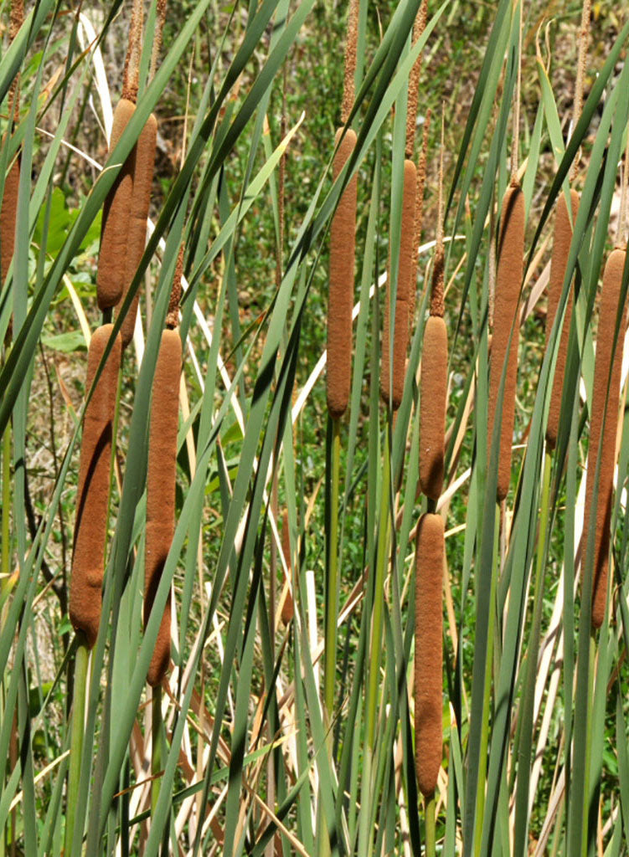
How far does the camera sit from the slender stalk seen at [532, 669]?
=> 1.018 meters
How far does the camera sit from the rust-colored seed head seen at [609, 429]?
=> 1.074 meters
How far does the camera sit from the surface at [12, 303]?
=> 1.029 meters
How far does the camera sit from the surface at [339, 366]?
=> 1.082 meters
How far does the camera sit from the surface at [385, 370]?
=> 1.064 meters
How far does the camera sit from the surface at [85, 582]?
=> 0.970 meters
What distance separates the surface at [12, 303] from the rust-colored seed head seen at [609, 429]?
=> 0.370 meters
